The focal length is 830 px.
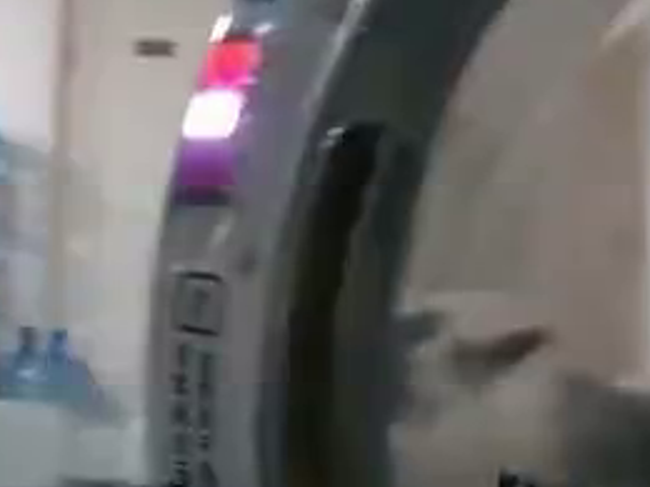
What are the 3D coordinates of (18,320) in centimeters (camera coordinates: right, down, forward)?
(-138.9, 35.2, 370.7)

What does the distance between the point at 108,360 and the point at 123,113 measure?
115.2 centimetres

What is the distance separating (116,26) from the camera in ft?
12.792

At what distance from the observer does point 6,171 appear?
12.253 feet

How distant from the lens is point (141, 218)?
388.0 centimetres

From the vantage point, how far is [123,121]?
12.768ft

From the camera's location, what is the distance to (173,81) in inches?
155.15

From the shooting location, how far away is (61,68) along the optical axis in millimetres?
3826

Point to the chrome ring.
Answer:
(328,226)

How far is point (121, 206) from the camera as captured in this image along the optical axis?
386.6 cm

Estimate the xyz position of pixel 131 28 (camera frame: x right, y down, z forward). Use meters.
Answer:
(-0.904, -0.994, 3.912)

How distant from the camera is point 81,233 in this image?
12.518 ft
